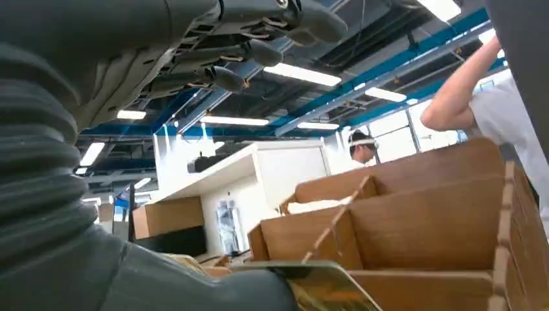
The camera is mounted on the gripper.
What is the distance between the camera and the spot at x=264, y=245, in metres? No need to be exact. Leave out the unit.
0.30
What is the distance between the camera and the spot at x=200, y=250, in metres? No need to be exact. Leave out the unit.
1.12
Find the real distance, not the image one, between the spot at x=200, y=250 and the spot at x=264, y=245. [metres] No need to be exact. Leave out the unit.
0.91
